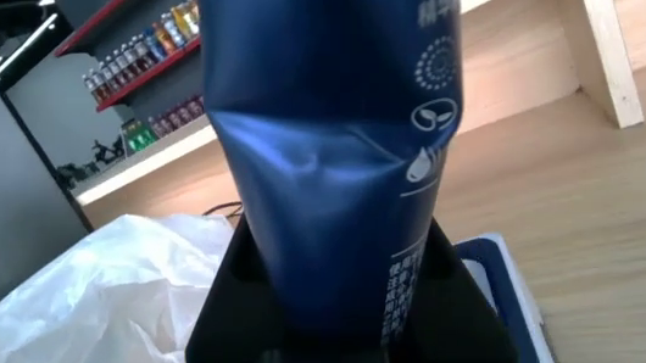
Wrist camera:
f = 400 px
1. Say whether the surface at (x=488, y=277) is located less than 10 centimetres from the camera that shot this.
No.
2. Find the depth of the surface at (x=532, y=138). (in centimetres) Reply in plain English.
The surface at (x=532, y=138) lies at roughly 44.8 centimetres from the camera.
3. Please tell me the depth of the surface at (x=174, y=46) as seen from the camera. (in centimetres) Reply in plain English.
Looking through the camera, the surface at (x=174, y=46) is about 187.1 centimetres away.
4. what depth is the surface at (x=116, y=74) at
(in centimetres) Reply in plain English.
In camera coordinates, the surface at (x=116, y=74) has a depth of 195.4 centimetres.
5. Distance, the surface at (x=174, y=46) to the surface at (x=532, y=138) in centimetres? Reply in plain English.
distance from the surface at (x=174, y=46) to the surface at (x=532, y=138) is roughly 180.8 centimetres
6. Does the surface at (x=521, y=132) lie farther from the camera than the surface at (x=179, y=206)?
No.
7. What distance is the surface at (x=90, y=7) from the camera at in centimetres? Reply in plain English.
Along the camera's viewing axis, the surface at (x=90, y=7) is 194.0 centimetres out.
